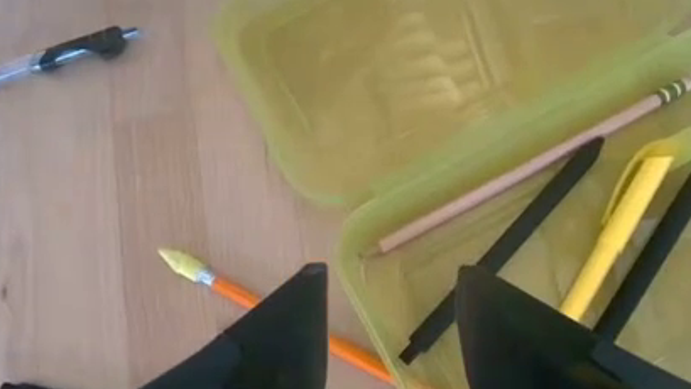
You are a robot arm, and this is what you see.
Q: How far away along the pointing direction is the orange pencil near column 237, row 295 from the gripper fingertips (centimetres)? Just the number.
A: 13.4
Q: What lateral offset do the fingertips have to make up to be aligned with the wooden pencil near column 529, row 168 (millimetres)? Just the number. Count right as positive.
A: 80
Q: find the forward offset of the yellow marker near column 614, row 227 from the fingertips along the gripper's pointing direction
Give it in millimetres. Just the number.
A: 132
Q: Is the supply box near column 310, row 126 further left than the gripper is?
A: Yes
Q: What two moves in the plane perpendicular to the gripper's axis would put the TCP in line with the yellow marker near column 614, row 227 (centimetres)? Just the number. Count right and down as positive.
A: (11.3, 3.9)
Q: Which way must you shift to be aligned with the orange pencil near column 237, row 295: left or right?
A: left
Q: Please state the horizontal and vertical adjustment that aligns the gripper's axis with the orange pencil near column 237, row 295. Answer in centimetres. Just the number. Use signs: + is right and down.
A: (-6.1, 7.5)
